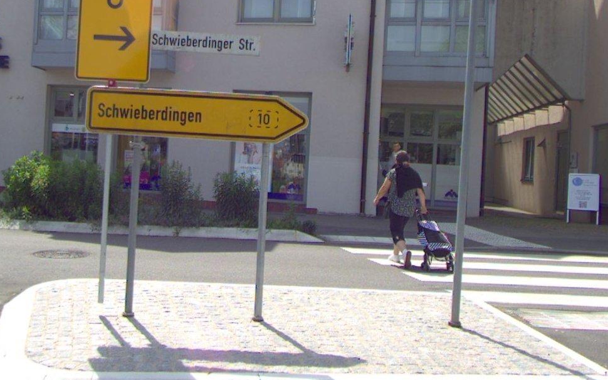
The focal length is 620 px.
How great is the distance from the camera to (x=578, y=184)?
1607 cm

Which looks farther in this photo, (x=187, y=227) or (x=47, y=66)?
(x=47, y=66)

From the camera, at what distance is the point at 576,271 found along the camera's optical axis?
8.63 metres

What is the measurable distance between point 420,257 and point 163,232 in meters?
4.15

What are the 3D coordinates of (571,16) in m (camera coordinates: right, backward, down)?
(7.03, -17.78, -4.49)

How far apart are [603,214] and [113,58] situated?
14.2 metres

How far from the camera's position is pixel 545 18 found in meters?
17.8

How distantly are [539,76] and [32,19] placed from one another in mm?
13869

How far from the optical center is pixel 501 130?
2593cm

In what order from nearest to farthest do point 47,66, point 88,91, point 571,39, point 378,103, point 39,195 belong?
point 88,91, point 39,195, point 47,66, point 378,103, point 571,39

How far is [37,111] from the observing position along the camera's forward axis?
14631 millimetres

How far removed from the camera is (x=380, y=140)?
16.4 meters

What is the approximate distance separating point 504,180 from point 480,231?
1397 cm

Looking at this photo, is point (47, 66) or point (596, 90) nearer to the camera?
point (47, 66)

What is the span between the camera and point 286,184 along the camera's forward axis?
14.8 m

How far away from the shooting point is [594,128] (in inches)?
680

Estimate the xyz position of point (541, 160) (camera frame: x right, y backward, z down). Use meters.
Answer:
(7.26, -20.79, -0.92)

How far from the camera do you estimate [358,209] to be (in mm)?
14157

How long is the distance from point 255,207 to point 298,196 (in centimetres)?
127

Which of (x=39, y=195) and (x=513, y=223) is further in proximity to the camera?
(x=513, y=223)

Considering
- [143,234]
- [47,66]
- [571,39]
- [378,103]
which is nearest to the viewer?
[143,234]

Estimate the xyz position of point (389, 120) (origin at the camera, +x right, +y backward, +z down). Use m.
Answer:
(2.29, -17.70, -1.86)

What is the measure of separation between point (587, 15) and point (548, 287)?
1238 cm
